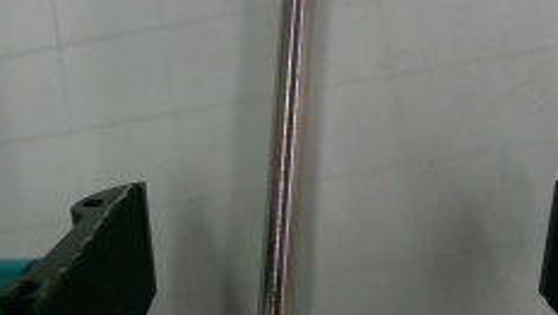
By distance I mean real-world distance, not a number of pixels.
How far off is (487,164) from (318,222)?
0.121 ft

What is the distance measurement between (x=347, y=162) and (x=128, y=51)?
5.4 cm

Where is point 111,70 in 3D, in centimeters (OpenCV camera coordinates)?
(-3.7, -1.9, 11.9)

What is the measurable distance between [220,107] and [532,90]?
0.216 ft

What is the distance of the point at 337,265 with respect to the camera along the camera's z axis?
0.11m

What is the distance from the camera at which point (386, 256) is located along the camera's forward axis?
107 millimetres

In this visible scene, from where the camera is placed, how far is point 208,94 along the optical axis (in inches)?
4.57

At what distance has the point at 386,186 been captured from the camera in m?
0.11

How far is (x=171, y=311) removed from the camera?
0.11m

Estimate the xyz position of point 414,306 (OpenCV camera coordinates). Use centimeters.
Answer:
(2.8, 3.0, 10.4)

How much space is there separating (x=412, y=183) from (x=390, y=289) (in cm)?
2.2

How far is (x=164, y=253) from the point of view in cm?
11.2

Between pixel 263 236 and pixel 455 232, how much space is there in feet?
0.13

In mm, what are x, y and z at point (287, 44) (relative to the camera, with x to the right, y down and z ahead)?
(2, -23, 110)

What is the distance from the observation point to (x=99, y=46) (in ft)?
0.39

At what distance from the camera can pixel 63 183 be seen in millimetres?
117

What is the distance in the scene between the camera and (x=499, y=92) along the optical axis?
0.11m
